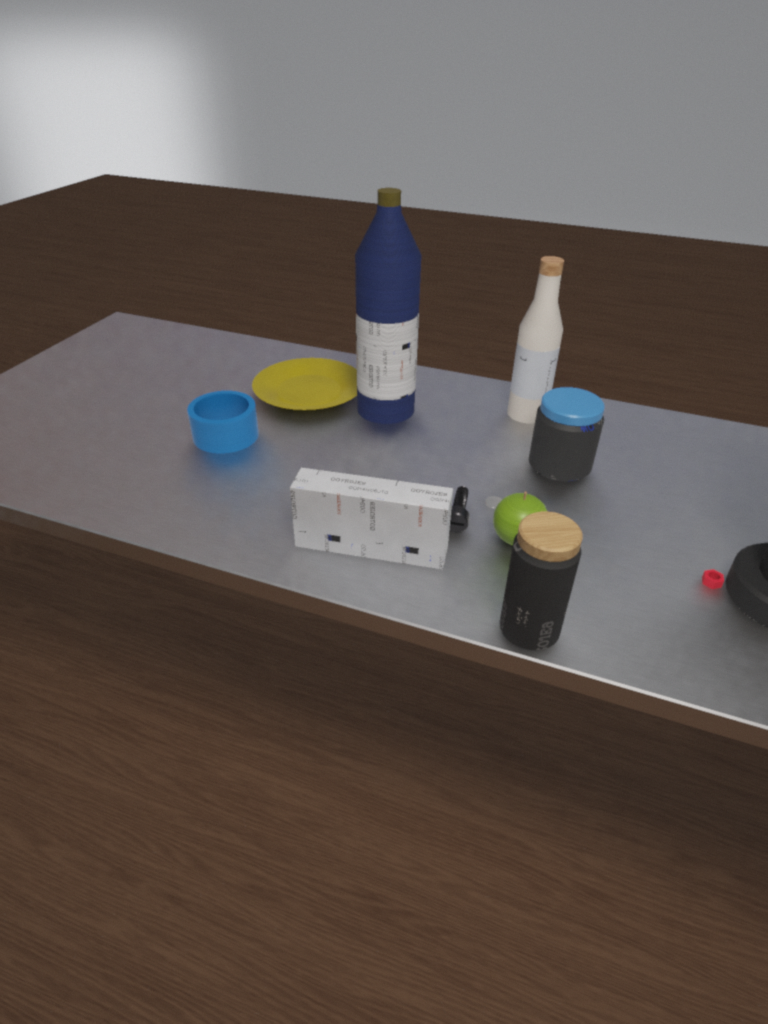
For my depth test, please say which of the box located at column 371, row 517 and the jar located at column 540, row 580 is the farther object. The box
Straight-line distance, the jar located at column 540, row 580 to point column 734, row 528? 361 mm
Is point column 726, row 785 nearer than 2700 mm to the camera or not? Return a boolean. True
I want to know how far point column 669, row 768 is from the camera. 1440 mm
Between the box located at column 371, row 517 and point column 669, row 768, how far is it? 1110 mm
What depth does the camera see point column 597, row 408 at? 829 mm
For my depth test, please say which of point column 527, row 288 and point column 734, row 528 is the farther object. Point column 527, row 288
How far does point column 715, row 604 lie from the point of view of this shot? 703 mm
